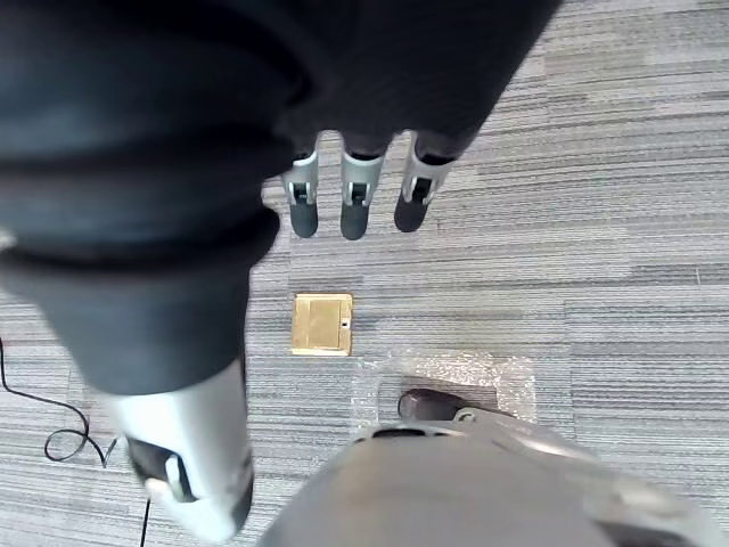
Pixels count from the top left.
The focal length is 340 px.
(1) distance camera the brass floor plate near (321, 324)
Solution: 24.4 in.
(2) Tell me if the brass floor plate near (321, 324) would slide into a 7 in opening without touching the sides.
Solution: Yes.
